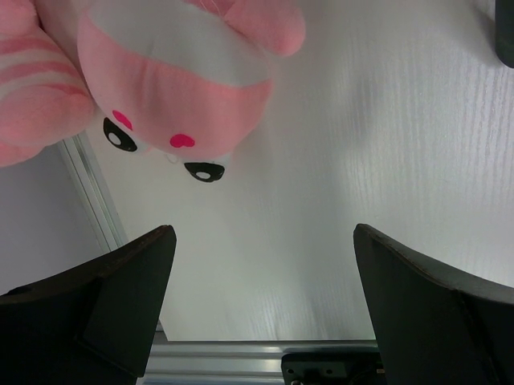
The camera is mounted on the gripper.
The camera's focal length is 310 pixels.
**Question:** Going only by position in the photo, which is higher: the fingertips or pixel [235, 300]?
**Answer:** The fingertips

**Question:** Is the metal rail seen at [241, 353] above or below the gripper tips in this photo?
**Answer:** Below

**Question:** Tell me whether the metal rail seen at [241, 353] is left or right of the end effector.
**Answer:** Left

